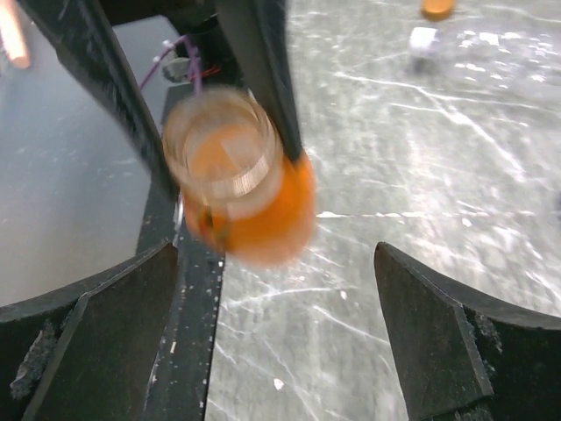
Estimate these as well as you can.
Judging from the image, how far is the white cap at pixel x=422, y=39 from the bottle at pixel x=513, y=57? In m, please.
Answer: Around 0.111 metres.
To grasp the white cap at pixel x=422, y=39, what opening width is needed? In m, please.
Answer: Around 0.026 metres.
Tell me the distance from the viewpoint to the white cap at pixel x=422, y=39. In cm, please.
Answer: Around 38.3 centimetres.
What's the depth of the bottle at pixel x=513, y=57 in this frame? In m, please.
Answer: Around 0.393 metres.
